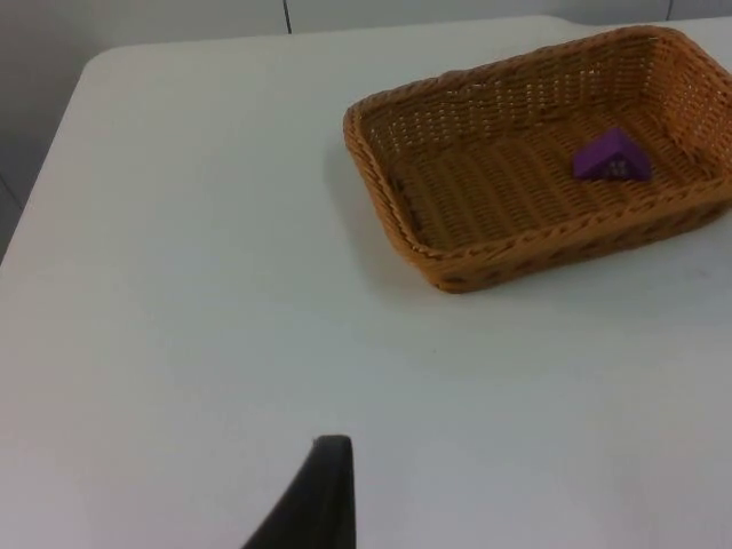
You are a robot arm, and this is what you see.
[request] From the camera, how far is the basket at 395,229 in cm?
[reply] About 49.1 cm.
[request] Does the block at 612,156 measure wider than 3 cm across? Answer yes or no.
[reply] yes
[request] Using depth, how far is the block at 612,156 from the basket at 395,229 in cm?
[reply] Straight line: 19.5 cm.
